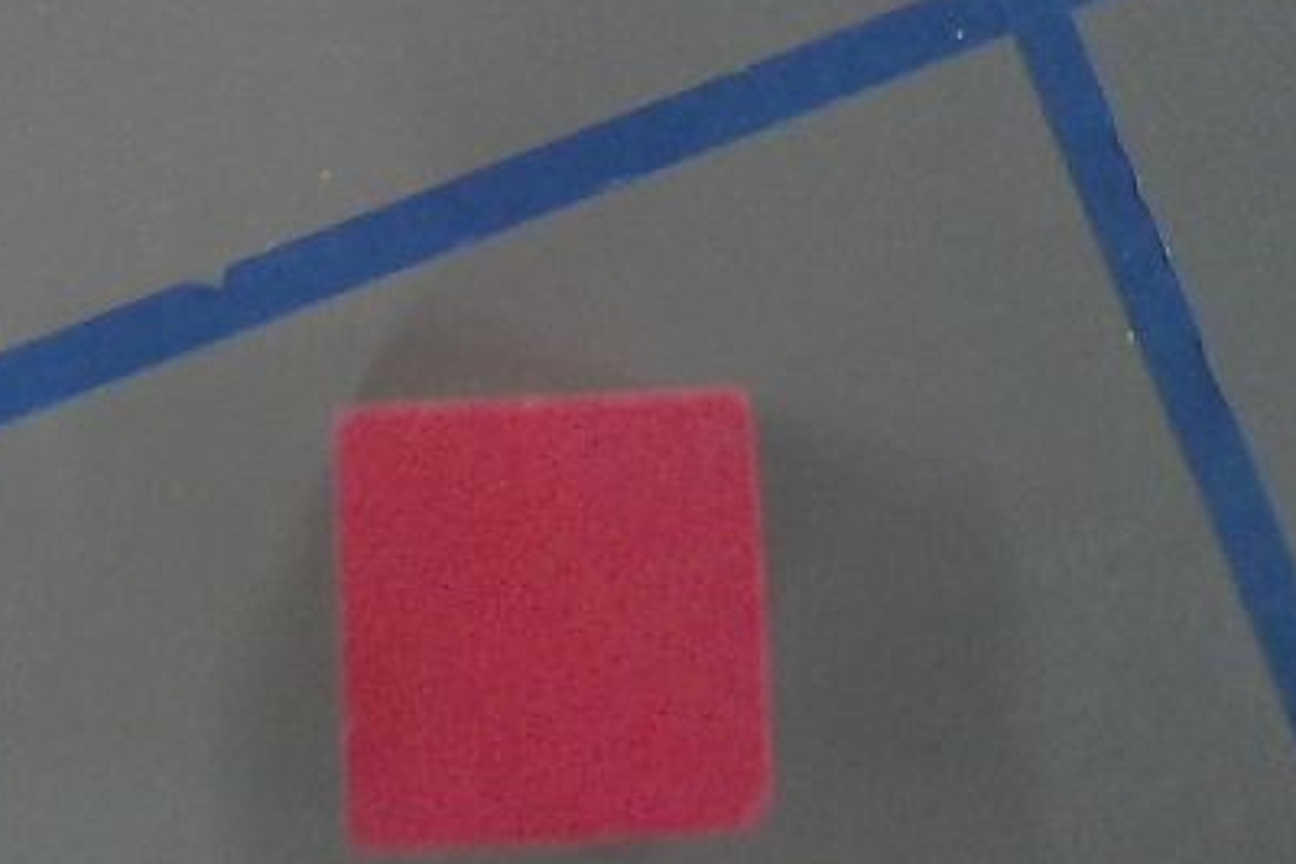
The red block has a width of 51 mm.
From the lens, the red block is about 181 mm away.
